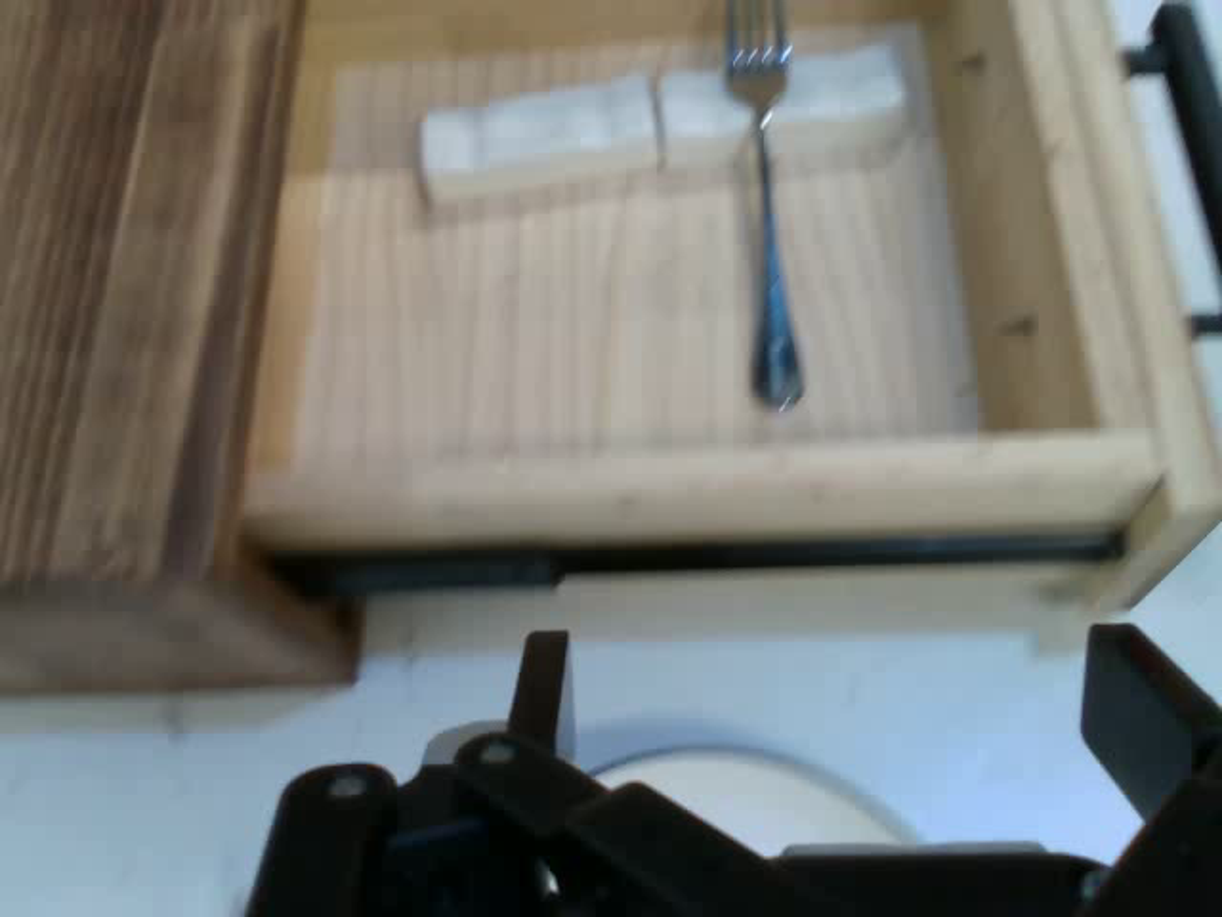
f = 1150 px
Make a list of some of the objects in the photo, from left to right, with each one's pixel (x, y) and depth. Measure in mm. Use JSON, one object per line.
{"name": "brown wooden cabinet", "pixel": [142, 148], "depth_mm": 410}
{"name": "wooden drawer", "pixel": [537, 386], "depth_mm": 481}
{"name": "white foam block", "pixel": [581, 132], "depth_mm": 509}
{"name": "silver fork", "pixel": [758, 48], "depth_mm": 499}
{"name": "white foam block", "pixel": [833, 106], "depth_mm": 499}

